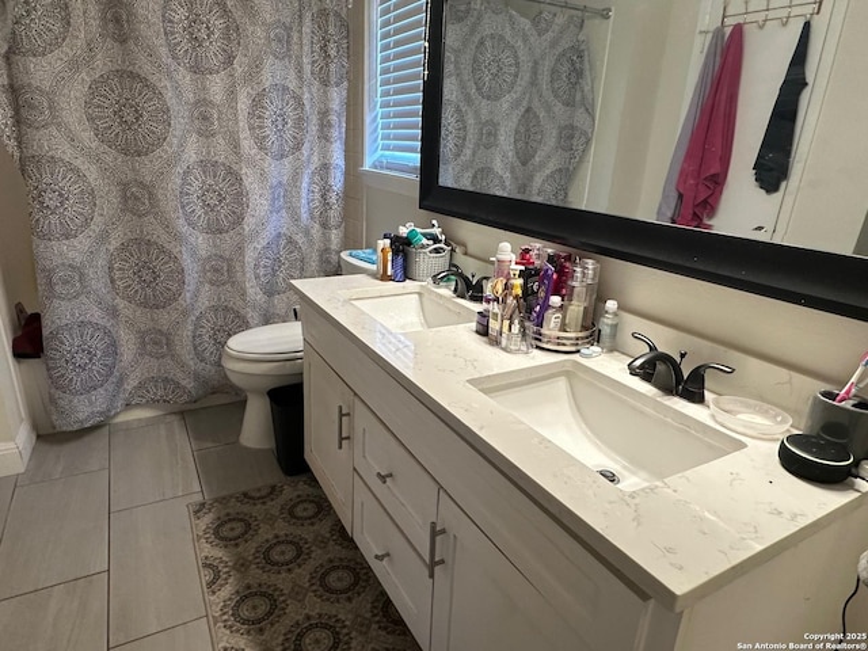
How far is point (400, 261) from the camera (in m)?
1.812
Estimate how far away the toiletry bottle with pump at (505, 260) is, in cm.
135.8
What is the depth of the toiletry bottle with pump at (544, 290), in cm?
130.4
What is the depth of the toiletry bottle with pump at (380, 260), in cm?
184.5
